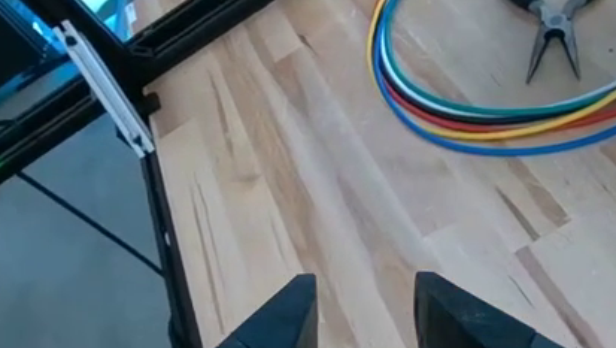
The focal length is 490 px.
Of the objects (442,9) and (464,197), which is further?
(442,9)

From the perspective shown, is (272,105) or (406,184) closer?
(406,184)

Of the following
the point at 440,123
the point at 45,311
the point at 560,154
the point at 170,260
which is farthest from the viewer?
the point at 45,311

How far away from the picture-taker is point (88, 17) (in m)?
0.503

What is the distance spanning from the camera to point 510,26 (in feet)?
1.308

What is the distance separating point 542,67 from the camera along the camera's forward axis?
1.200 feet

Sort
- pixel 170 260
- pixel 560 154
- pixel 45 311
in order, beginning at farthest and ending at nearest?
pixel 45 311 > pixel 170 260 > pixel 560 154

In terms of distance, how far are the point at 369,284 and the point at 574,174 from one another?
15.6 cm

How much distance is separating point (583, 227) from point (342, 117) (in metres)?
0.210

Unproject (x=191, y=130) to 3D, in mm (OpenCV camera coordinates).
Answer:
(-118, -43, 499)

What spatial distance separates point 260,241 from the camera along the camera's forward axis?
1.280 feet

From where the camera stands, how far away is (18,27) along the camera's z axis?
7.219ft

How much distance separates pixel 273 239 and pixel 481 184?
6.44 inches

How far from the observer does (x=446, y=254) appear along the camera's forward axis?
1.049ft

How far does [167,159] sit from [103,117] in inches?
5.30

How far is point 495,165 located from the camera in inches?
13.36

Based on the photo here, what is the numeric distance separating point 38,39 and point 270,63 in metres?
2.205

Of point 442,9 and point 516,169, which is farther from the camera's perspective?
point 442,9

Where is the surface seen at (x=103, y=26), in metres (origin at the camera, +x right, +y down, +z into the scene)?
(-0.212, -0.153, 0.519)

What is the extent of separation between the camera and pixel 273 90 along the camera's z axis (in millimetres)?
478

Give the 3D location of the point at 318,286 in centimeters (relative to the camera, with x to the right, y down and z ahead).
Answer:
(0.8, 8.2, 34.6)

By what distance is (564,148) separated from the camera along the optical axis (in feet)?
1.059

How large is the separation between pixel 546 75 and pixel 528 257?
148mm
